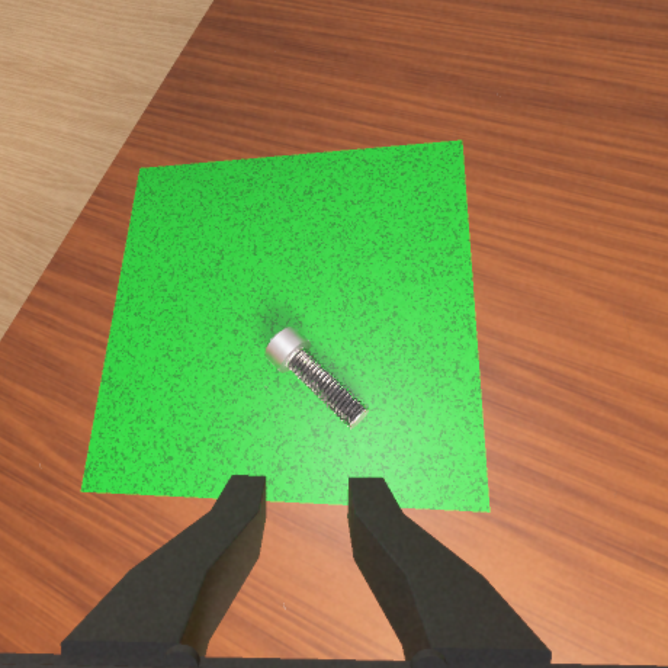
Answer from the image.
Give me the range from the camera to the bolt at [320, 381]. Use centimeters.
31.7 centimeters
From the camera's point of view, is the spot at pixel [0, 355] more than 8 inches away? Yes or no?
yes
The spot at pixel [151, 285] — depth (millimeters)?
385 millimeters
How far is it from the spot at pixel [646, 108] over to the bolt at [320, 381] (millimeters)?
340 millimeters
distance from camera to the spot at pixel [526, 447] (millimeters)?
311 millimeters
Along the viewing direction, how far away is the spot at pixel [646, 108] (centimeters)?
38.6 centimeters
